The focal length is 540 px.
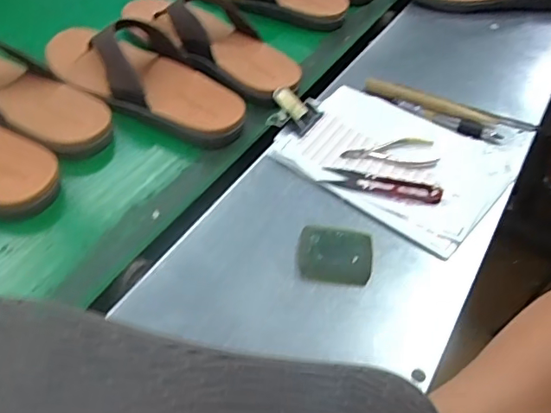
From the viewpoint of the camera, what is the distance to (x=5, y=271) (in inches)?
19.03

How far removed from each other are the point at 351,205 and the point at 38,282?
11.82 inches

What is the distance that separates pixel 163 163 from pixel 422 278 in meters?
0.297

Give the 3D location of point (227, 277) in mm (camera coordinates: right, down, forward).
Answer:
(-42, 62, 467)

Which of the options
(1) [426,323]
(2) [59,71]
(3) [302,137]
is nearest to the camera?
(1) [426,323]

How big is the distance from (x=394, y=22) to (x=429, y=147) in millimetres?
293

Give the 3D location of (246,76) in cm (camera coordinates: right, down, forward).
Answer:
(-3.5, -16.0, 66.1)

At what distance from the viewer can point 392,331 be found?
0.441 meters

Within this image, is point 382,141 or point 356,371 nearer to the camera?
point 356,371

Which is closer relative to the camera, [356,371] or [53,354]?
[53,354]

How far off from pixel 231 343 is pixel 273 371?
6.05 inches

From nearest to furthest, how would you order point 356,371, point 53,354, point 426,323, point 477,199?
point 53,354 → point 356,371 → point 426,323 → point 477,199

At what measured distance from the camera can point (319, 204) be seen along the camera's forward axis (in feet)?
1.758

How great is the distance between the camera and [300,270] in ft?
1.570

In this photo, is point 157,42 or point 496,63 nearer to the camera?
point 157,42

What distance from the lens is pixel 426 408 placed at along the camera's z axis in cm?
29.3

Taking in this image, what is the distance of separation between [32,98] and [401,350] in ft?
1.561

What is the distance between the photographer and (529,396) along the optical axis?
1.099ft

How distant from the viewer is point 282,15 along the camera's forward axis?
2.655 ft

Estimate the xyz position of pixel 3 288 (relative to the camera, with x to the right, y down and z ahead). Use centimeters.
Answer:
(-23.8, 7.2, 47.0)

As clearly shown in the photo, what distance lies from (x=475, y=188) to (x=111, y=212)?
367 millimetres

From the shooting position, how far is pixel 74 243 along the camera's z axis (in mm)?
504

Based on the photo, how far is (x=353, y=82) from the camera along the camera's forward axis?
2.226 ft
